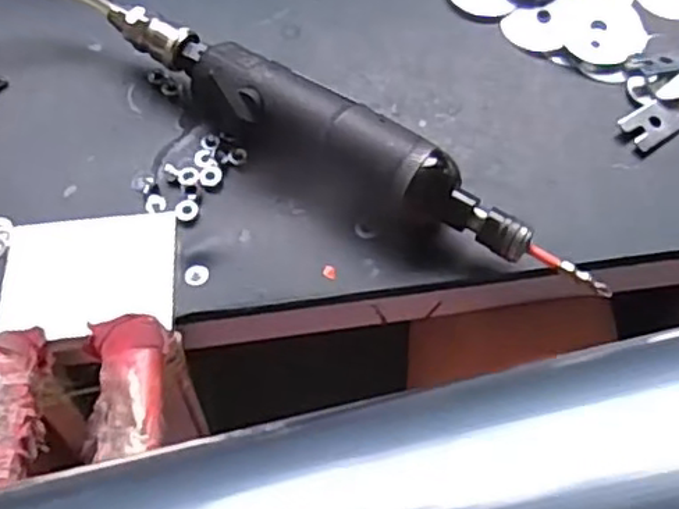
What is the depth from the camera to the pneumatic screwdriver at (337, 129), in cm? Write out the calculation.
Edges: (109, 6), (608, 296)
True size parallel to the image plane ≈ 28.0 cm
Size in pixels = √((608 - 109)² + (296 - 6)²) = 577 px
Focal length ≈ 770 px
Depth = focal length · true size / size in pixels = 770 · 28.0 / 577 = 37.4 cm
